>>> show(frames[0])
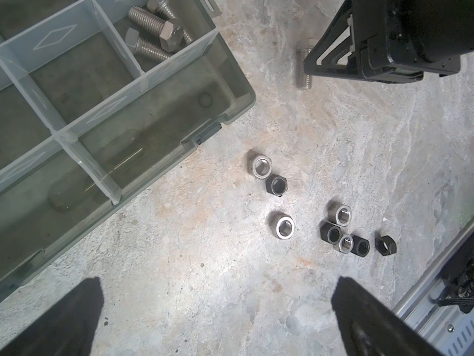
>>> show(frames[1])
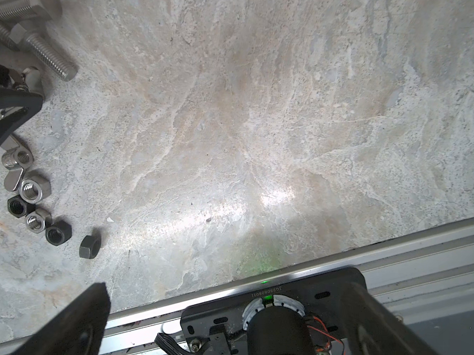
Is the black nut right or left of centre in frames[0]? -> Right.
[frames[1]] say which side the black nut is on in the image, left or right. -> Left.
